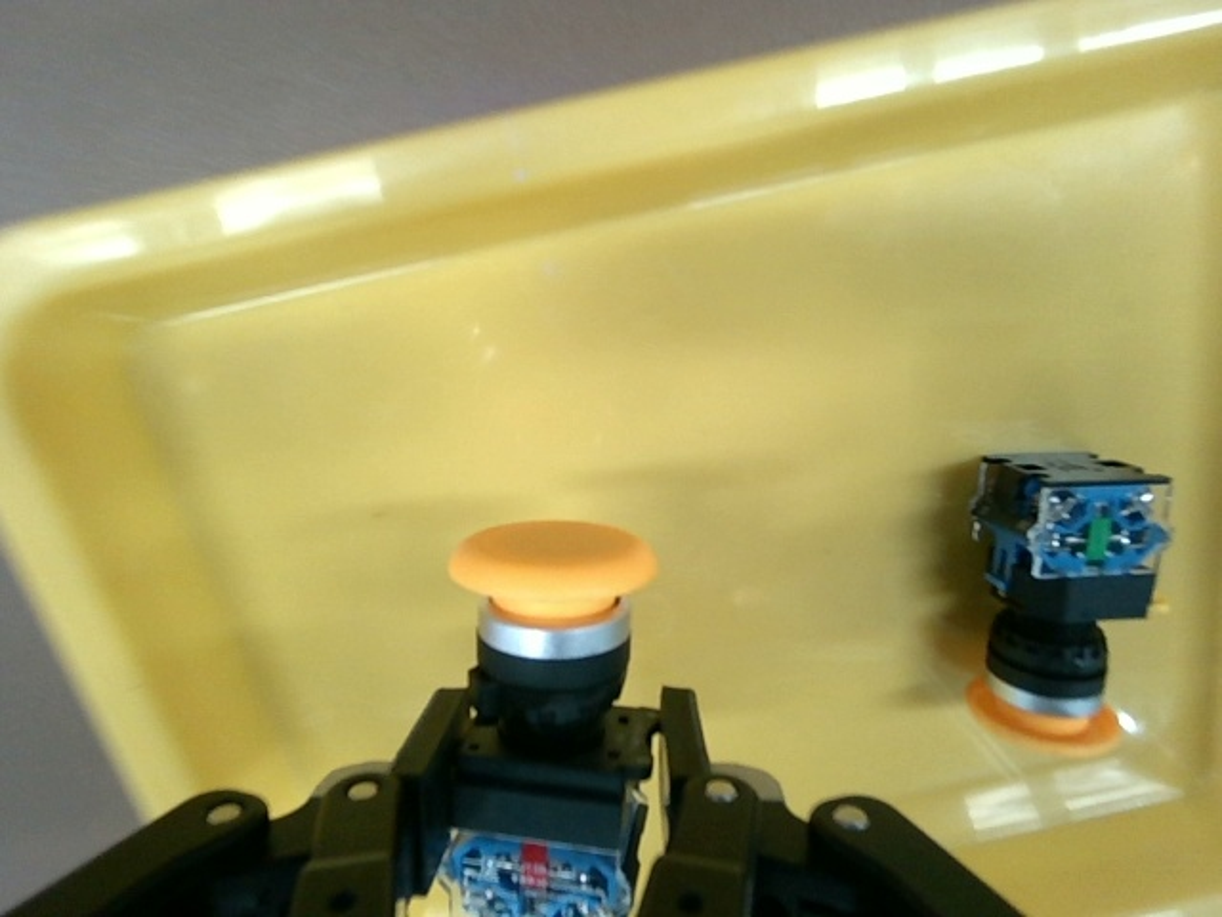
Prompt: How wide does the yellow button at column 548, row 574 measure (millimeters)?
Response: 37 millimeters

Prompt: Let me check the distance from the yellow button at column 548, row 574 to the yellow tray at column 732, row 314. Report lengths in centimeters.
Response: 9.4 centimeters

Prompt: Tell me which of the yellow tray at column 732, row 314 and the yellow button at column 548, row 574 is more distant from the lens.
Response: the yellow tray

